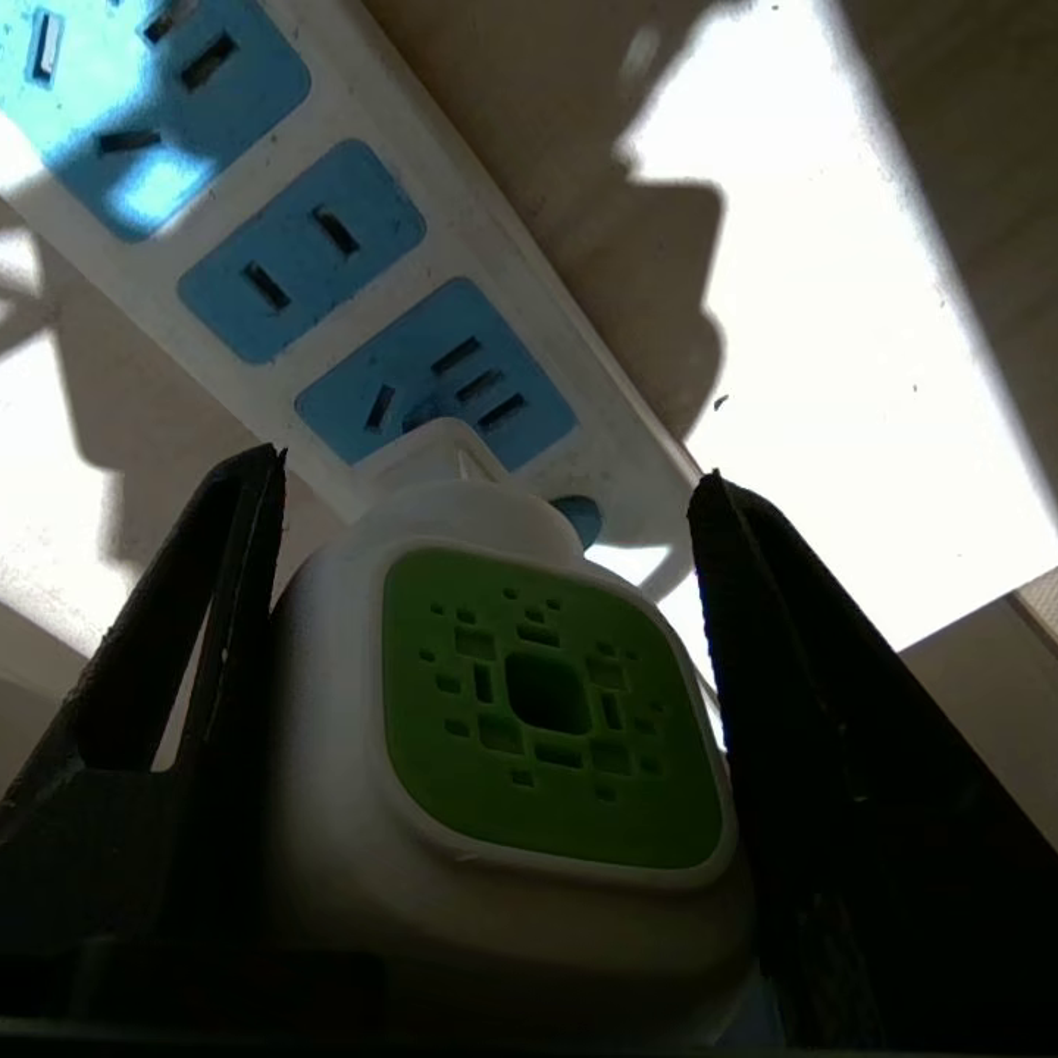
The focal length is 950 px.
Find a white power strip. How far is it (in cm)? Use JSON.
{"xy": [619, 465], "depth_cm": 16.5}
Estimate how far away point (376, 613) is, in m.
0.09
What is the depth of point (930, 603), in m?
0.23
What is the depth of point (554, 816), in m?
0.08
